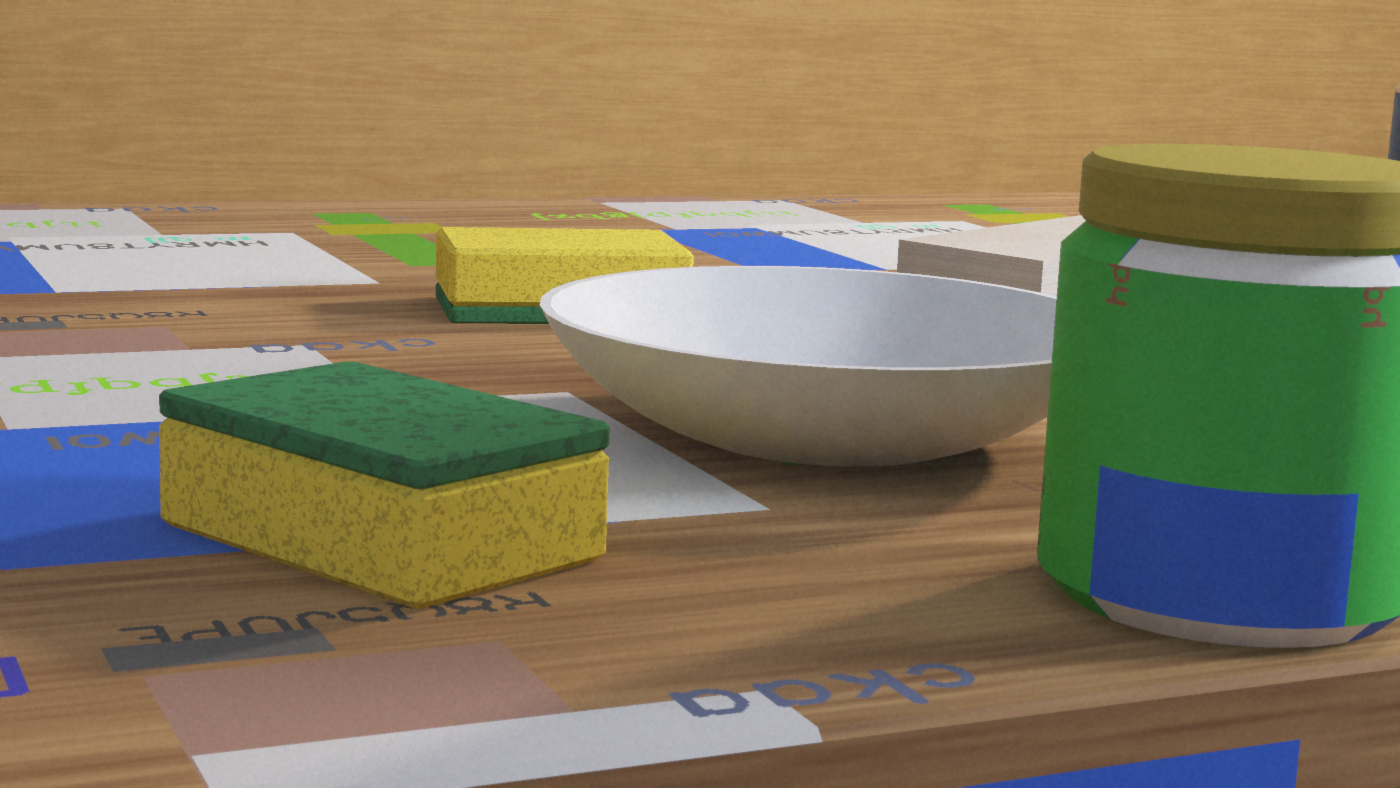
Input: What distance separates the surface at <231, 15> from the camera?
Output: approximately 3089 millimeters
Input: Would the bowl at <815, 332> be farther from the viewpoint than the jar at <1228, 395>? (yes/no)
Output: yes
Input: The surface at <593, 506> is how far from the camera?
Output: approximately 475 millimeters
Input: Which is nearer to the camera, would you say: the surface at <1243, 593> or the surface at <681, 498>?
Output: the surface at <1243, 593>
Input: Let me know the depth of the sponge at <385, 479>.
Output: approximately 441 millimeters
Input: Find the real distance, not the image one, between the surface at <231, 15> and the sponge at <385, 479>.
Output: approximately 2773 millimeters
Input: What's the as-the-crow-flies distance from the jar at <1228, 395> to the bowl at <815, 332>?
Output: approximately 258 millimeters
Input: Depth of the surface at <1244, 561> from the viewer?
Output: approximately 431 millimeters
